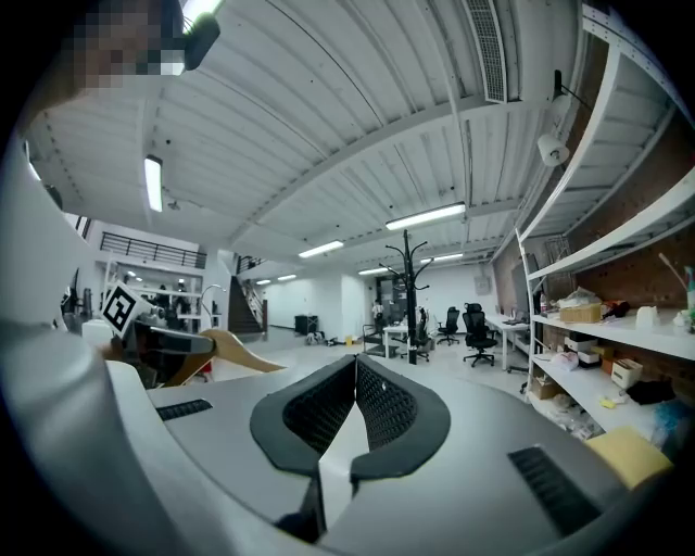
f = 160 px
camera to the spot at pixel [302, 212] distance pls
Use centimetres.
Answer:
271.4 cm
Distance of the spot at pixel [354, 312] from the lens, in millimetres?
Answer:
5488 mm
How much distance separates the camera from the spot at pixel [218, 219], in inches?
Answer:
103.8 in
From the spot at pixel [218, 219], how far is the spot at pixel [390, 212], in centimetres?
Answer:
335.3 cm
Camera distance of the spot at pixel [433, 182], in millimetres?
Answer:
1976 mm
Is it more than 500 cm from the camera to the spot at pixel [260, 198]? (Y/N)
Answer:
N
